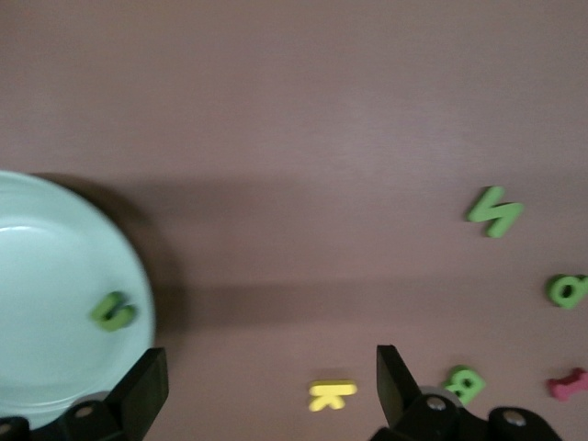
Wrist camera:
The horizontal and vertical correction to target the green zigzag letter at [487, 209] is 15.6 cm right and 5.7 cm up.
The planar move that aligns the end effector with the smooth round mint green plate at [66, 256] is 15.3 cm left and 2.4 cm up.
In the gripper's forward direction, the gap from the tips to the smooth round mint green plate measures 9.4 cm.
